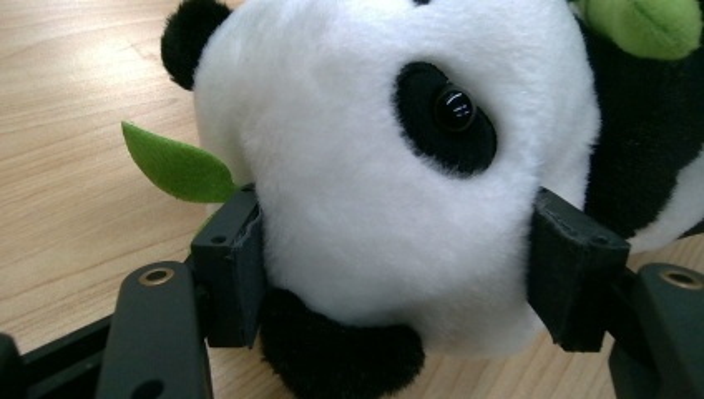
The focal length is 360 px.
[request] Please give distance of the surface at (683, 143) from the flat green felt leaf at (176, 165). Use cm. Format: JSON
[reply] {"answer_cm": 14.1}
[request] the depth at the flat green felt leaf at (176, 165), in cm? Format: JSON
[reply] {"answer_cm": 9.4}
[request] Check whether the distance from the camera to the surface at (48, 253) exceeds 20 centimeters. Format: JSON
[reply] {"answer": false}
